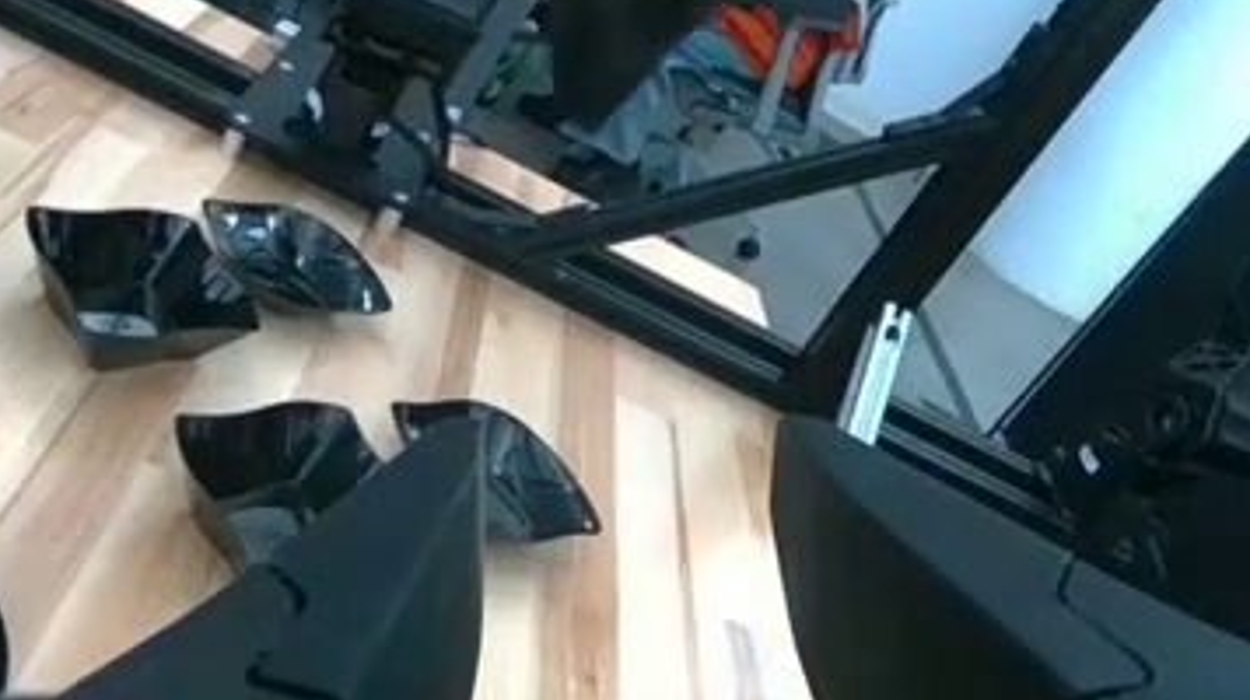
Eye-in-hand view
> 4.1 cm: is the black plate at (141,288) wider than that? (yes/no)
yes
